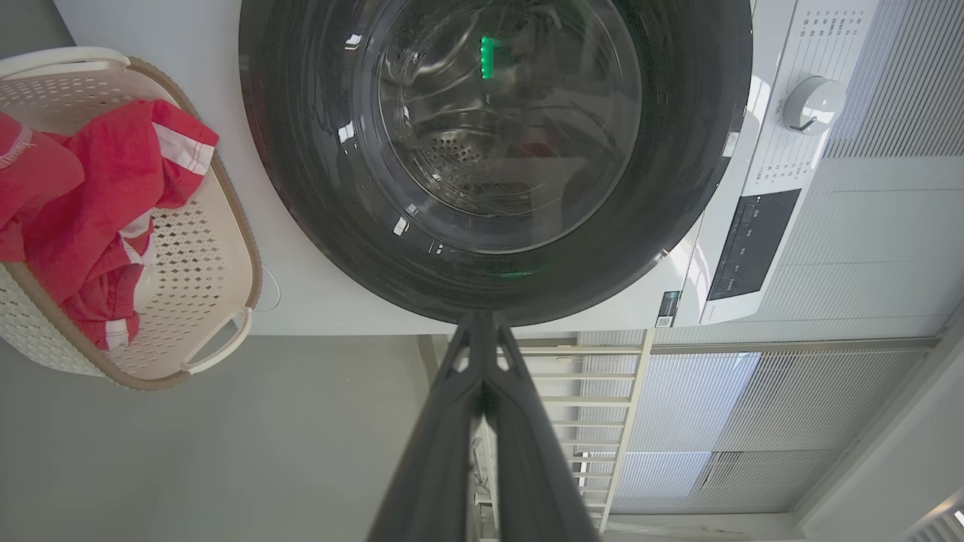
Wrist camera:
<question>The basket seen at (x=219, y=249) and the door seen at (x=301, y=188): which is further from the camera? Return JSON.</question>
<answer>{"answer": "basket"}</answer>
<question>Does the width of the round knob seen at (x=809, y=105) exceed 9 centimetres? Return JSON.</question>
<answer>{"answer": false}</answer>
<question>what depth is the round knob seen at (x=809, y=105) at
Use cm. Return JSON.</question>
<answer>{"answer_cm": 36}</answer>
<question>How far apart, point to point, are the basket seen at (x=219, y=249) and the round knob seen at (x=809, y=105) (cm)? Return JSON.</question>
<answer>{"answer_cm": 72}</answer>
